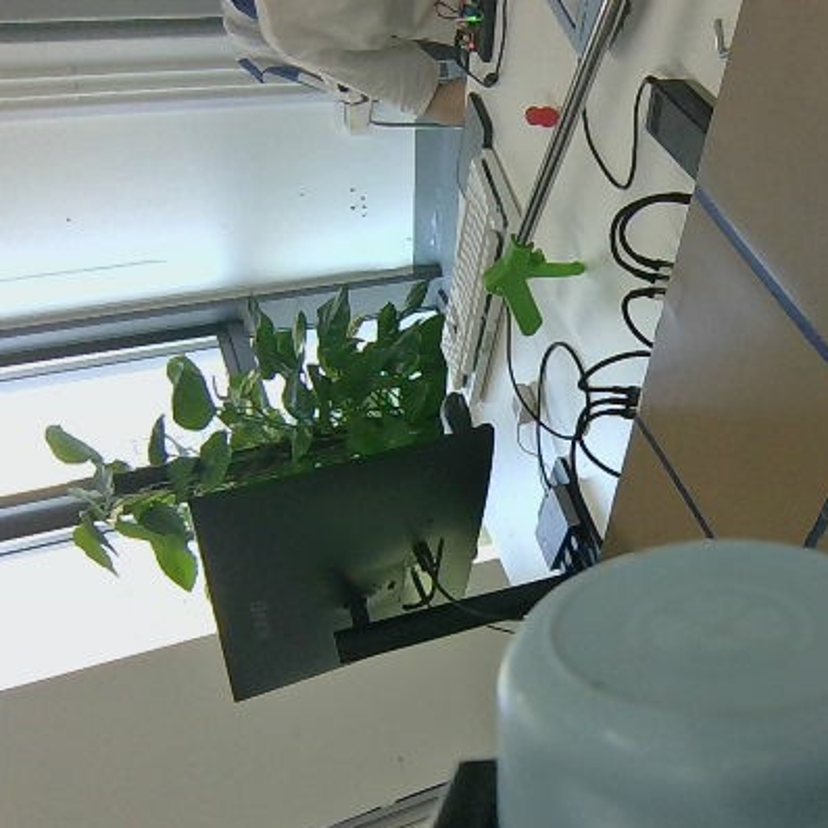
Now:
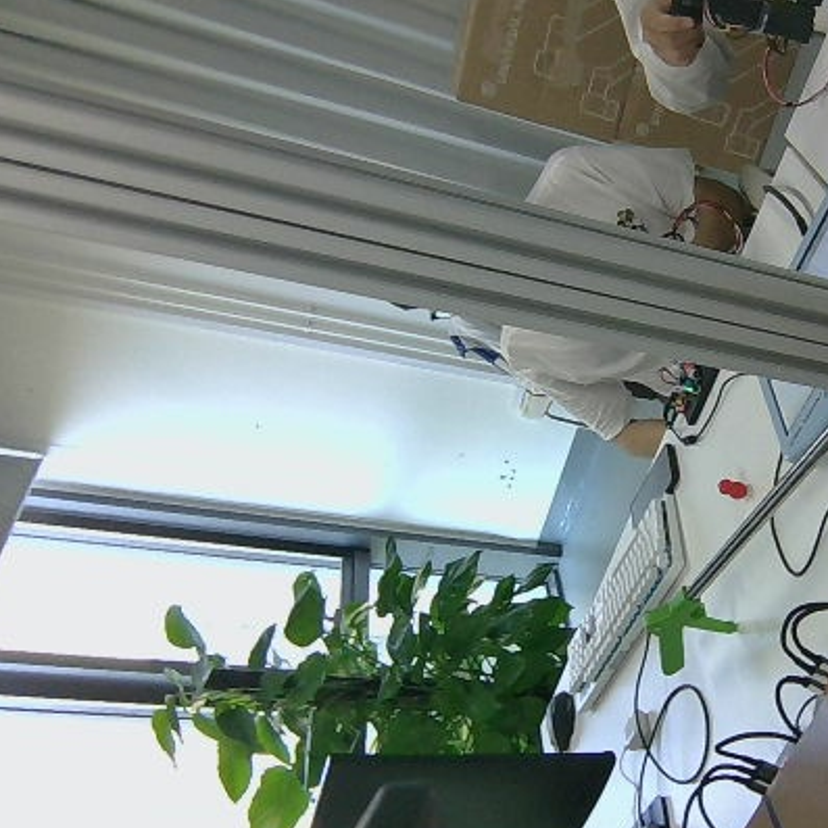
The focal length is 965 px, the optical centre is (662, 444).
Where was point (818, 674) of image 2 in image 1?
[660, 280]
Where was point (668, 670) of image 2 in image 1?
[527, 330]
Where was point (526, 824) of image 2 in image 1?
[426, 514]
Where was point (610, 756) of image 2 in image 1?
[488, 428]
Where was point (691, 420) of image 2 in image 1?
[485, 56]
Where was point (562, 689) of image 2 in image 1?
[450, 390]
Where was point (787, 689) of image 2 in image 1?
[633, 305]
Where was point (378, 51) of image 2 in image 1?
out of view
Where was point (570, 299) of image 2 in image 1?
out of view
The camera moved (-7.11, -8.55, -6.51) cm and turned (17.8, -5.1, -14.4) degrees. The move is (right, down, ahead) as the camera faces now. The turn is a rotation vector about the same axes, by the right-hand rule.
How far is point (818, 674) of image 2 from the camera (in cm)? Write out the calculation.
Match in image 1: (660, 280)
Lens distortion: small
With the camera's turn undone = (660, 280) rotated by (-17.8, 5.1, 14.4) degrees = (749, 595)
Disparity in y = 595 − 674 = -79 px
Pixels from centre = 595 − 444 = 151 px
Depth = (focal length × move down − pixels from centre × move ahead) / disparity = (965 × (-8.55) − 151 × (-6.51)) / (-79) = (-8250.75 − (-983.01)) / (-79) = -7267.74 / (-79) = 92.0 cm
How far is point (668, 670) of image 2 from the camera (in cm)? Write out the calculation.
Match in image 1: (527, 330)
Lens distortion: small
With the camera's turn undone = (527, 330) rotated by (-17.8, 5.1, 14.4) degrees = (608, 610)
Disparity in x = 608 − 668 = -60 px
Pixels from centre = 608 − 662 = -54 px
Depth = (focal length × move right − pixels from centre × move ahead) / disparity = (965 × (-7.11) − (-54) × (-6.51)) / (-60) = (-6861.15 − 351.54) / (-60) = -7212.69 / (-60) = 120.2 cm
